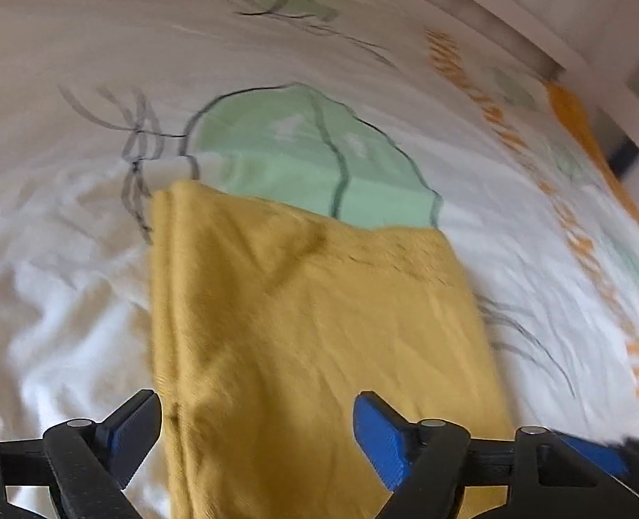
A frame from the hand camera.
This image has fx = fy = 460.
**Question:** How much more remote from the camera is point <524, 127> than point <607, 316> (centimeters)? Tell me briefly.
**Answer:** About 36.1cm further away.

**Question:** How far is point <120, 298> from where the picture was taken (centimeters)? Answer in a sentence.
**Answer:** It's about 20.1cm away.

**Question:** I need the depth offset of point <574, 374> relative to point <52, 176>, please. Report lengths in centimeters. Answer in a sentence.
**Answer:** I'd say 13.1cm.

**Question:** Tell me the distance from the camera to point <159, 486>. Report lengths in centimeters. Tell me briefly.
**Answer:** 15.1cm or so.

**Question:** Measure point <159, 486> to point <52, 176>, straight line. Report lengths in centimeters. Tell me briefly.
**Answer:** Straight line: 17.9cm.

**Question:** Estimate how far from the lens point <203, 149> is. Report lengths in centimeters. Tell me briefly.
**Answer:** 31.5cm or so.

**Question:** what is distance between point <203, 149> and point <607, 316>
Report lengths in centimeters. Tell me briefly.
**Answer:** ~45.5cm

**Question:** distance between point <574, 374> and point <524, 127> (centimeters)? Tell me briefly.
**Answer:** Around 60.1cm, point to point.

